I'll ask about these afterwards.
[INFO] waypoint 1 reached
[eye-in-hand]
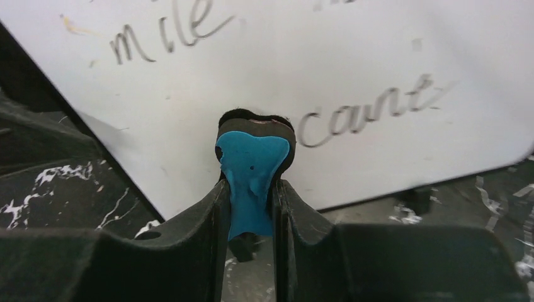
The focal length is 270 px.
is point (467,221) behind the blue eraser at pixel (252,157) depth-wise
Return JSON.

{"result": true}

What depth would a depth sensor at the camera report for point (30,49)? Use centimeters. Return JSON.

{"result_cm": 12.6}

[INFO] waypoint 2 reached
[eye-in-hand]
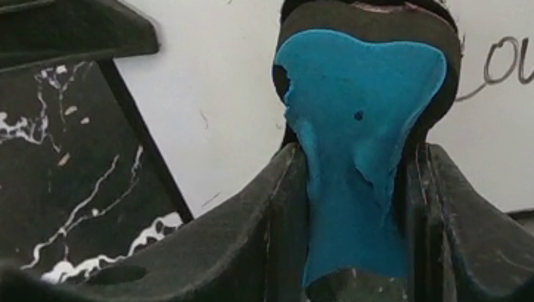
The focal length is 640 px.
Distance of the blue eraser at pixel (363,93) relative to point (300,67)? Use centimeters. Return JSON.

{"result_cm": 1.3}

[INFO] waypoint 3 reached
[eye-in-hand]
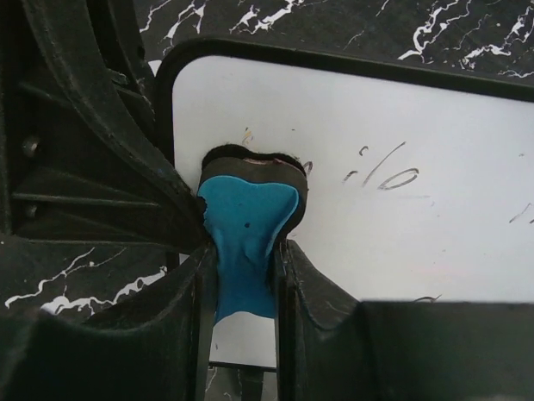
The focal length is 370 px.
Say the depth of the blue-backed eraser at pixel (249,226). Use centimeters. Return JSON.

{"result_cm": 12.7}

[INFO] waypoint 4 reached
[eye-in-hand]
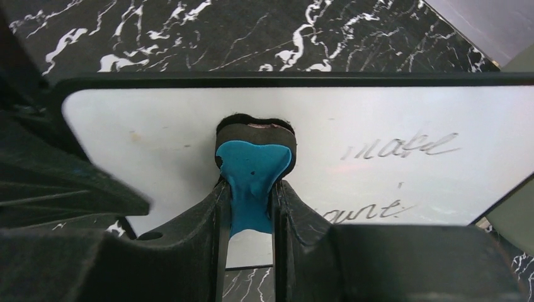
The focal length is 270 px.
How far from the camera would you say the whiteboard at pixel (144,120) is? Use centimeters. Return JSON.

{"result_cm": 12.5}

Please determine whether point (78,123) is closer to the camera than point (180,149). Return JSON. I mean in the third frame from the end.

{"result": false}

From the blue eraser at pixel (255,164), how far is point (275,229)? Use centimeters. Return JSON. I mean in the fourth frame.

{"result_cm": 3.0}

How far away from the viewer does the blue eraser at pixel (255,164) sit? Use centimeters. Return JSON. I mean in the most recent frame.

{"result_cm": 12.4}

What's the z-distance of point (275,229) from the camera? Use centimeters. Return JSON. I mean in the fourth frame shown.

{"result_cm": 11.1}

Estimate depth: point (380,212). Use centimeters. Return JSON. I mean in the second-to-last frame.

{"result_cm": 15.0}

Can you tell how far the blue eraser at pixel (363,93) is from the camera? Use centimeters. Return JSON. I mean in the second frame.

{"result_cm": 12.1}

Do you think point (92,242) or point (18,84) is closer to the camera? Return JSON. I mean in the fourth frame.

{"result": "point (92,242)"}

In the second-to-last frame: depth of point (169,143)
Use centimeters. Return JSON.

{"result_cm": 13.2}

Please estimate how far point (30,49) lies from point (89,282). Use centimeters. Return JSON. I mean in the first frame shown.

{"result_cm": 14.6}

